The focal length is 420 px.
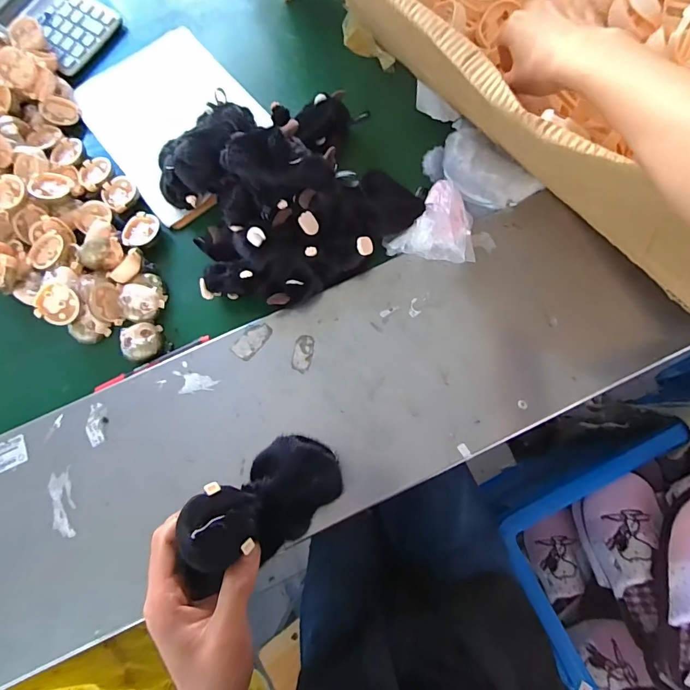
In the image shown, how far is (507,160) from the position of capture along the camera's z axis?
0.516 m

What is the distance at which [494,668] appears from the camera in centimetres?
44.5

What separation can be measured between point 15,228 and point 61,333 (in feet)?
0.531

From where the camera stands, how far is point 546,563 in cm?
74.1

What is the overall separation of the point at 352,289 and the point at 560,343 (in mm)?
313

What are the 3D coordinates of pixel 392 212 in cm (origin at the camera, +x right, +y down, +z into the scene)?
(5.6, -15.8, 50.6)

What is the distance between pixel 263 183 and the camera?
46.8 cm

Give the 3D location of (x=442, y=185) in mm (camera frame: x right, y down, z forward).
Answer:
(119, -194, 515)

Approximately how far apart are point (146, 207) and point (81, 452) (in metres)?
0.325

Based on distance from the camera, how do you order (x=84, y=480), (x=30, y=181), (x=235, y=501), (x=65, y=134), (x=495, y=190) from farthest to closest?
(x=65, y=134) > (x=30, y=181) > (x=495, y=190) > (x=84, y=480) > (x=235, y=501)

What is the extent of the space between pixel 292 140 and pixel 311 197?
63mm

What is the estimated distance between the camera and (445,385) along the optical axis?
46.2cm

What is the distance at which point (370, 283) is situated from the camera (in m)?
0.506

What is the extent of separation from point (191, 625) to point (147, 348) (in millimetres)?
320

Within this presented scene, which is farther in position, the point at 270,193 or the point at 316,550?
the point at 316,550

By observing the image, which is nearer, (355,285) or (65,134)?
(355,285)

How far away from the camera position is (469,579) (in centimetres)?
51.5

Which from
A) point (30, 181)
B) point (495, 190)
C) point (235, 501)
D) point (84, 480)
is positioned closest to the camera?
point (235, 501)

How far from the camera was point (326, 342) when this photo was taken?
0.483 metres

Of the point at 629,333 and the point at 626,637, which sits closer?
the point at 629,333

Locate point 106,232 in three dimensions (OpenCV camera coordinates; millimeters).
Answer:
(-299, -141, 531)

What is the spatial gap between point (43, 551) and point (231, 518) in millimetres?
283

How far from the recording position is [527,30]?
0.393 m
